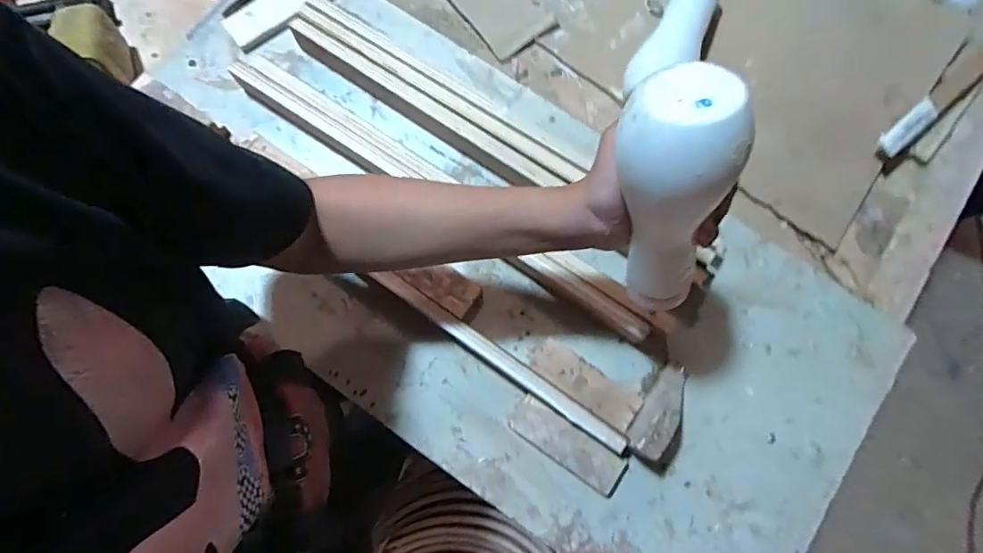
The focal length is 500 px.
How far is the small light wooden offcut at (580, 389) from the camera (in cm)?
44.5
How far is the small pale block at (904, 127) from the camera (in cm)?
50.3
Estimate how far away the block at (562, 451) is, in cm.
43.7
